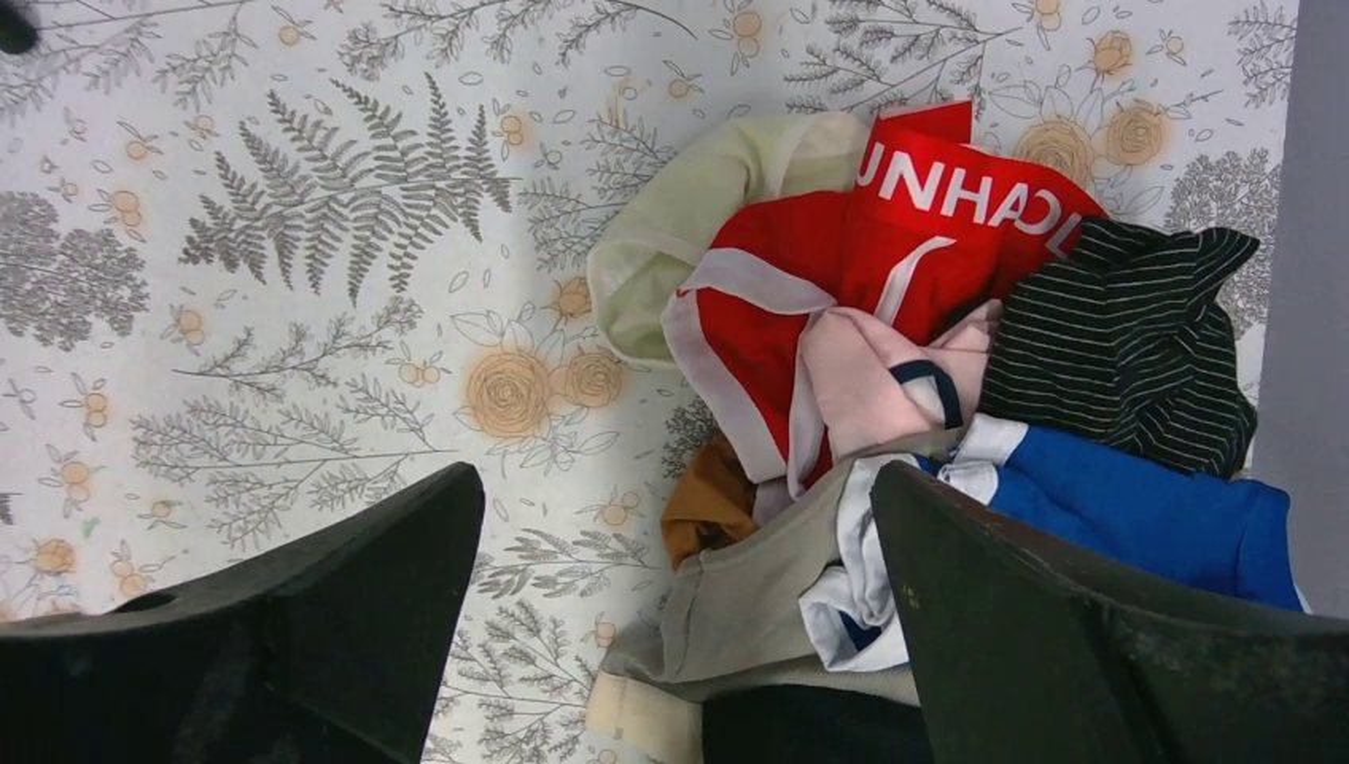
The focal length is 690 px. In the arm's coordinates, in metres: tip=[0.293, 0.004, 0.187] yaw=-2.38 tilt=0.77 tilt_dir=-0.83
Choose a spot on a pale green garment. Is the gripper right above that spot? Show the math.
Pale green garment: at (770, 158)
Where the gripper would land: (675, 389)
Error right in the image ≈ 0.043 m
Error up in the image ≈ 0.104 m
Image right, in the arm's axes = (cos(yaw), sin(yaw)) = (cos(-2.38), sin(-2.38)) = (-0.724, -0.690)
Image up, in the arm's axes = (-sin(yaw), cos(yaw)) = (0.690, -0.724)
Move = error right * image right + error up * image up = 0.043 * (-0.724, -0.690) + 0.104 * (0.690, -0.724) = (0.041, -0.105) m
Target = tip + move = (0.293, 0.004) + (0.041, -0.105) = (0.334, -0.101) m
Distance to move = sqrt(0.041^2 + (-0.105)^2) = 0.113 m
Lined up (within 0.02 m)? 0.113 >= 0.02, so no
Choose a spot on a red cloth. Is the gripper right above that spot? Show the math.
Red cloth: at (915, 245)
Where the gripper would land: (675, 389)
Error right in the image ≈ 0.098 m
Error up in the image ≈ 0.062 m
Image right, in the arm's axes = (cos(yaw), sin(yaw)) = (cos(-2.38), sin(-2.38)) = (-0.724, -0.690)
Image up, in the arm's axes = (-sin(yaw), cos(yaw)) = (0.690, -0.724)
Move = error right * image right + error up * image up = 0.098 * (-0.724, -0.690) + 0.062 * (0.690, -0.724) = (-0.028, -0.113) m
Target = tip + move = (0.293, 0.004) + (-0.028, -0.113) = (0.265, -0.109) m
Distance to move = sqrt((-0.028)^2 + (-0.113)^2) = 0.116 m
Lined up (within 0.02 m)? 0.116 >= 0.02, so no
